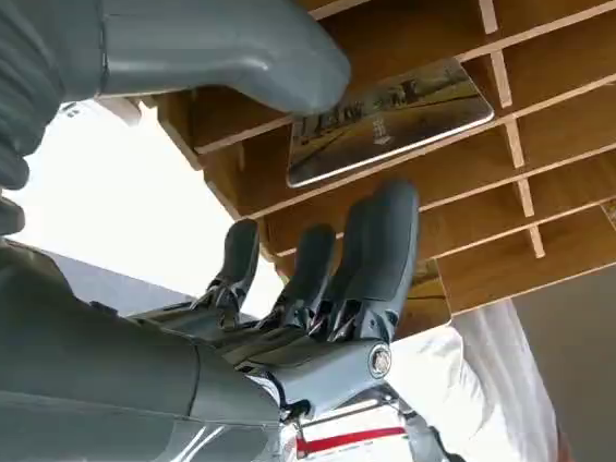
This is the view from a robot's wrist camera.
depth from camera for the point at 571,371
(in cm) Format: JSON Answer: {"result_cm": 30.1}
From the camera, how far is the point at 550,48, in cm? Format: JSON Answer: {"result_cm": 15.0}
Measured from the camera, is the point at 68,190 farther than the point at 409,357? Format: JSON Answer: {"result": false}
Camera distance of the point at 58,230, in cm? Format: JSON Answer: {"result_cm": 32.1}
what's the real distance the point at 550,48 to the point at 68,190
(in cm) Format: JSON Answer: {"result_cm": 25.4}
